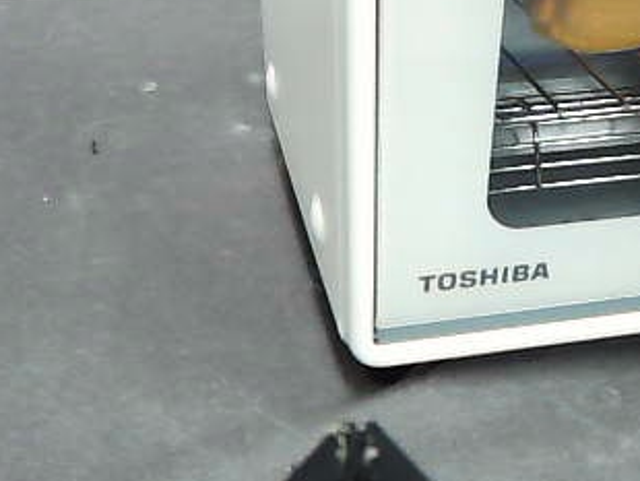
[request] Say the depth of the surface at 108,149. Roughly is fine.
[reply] About 48cm from the camera.
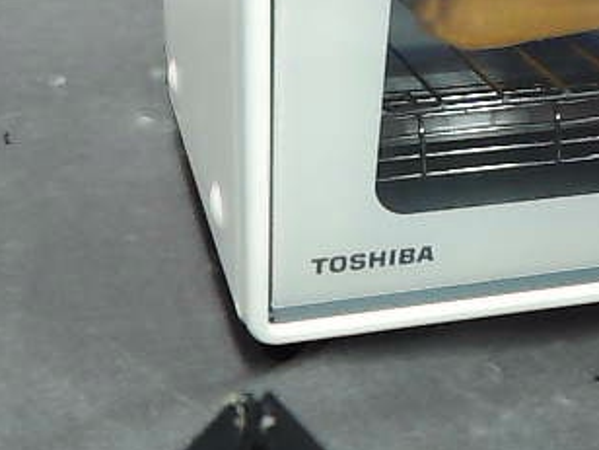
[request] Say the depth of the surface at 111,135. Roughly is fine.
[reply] About 48cm from the camera.
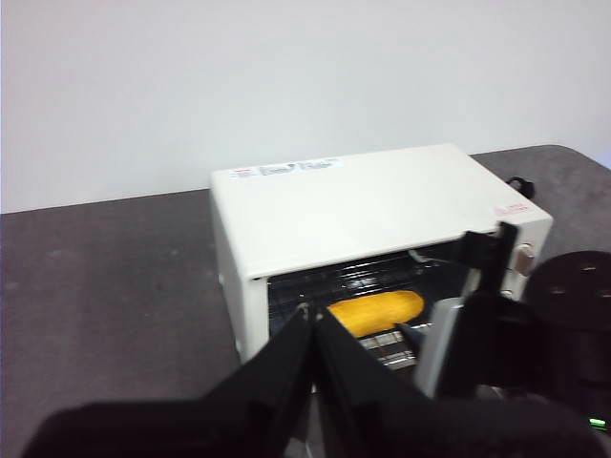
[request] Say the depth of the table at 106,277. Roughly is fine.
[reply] About 67cm from the camera.
